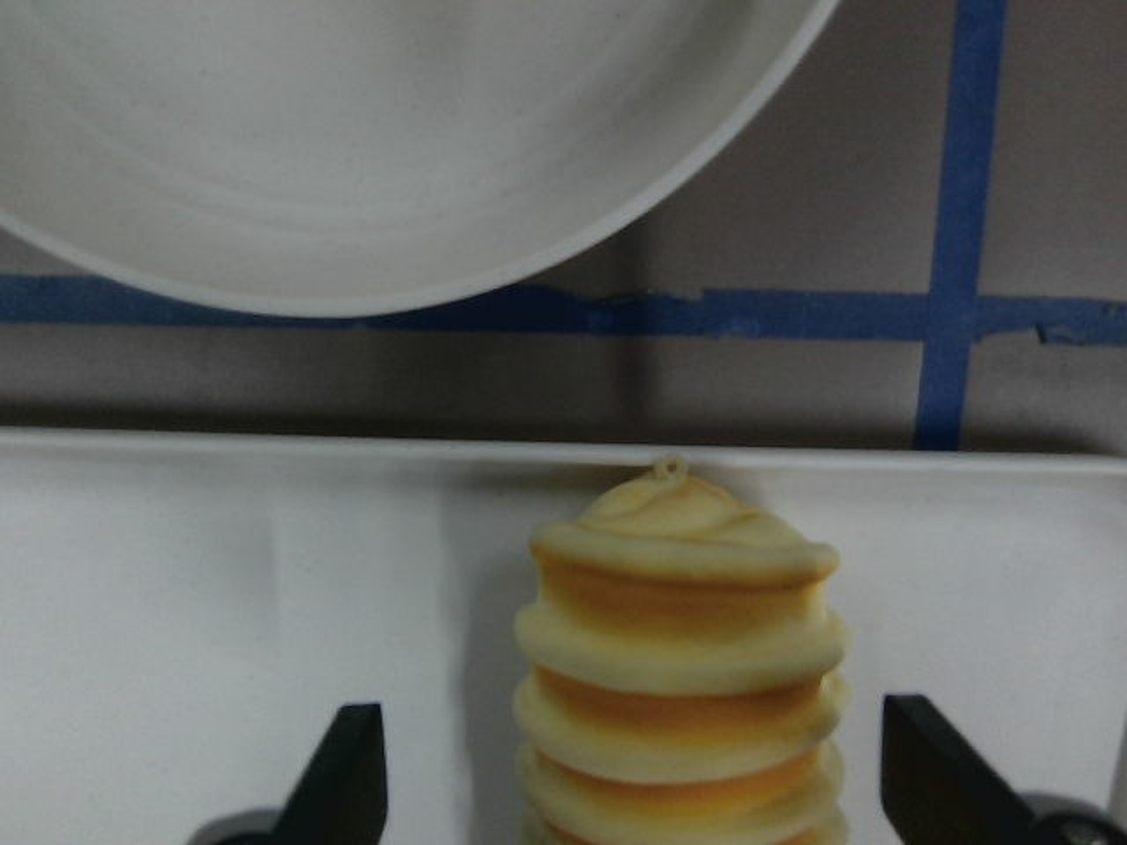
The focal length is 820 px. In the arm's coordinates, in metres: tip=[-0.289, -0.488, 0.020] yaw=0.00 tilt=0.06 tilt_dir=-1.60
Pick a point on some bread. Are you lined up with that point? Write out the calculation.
Bread: pixel (678, 669)
Where the gripper would land: (627, 717)
Offset right in the picture ~ 0.008 m
Offset up in the picture ~ 0.018 m
Picture right, in the arm's axes = (cos(yaw), sin(yaw)) = (cos(0.00), sin(0.00)) = (1.000, 0.000)
Picture up, in the arm's axes = (-sin(yaw), cos(yaw)) = (0.000, 1.000)
Move = offset right * picture right + offset up * picture up = 0.008 * (1.000, 0.000) + 0.018 * (0.000, 1.000) = (0.008, 0.018) m
Goal = tip + move = (-0.289, -0.488) + (0.008, 0.018) = (-0.281, -0.470) m
Distance to move = sqrt(0.008**2 + 0.018**2) = 0.01970 m
Lined up (within 0.02 m)? 0.01970 < 0.02, so yes
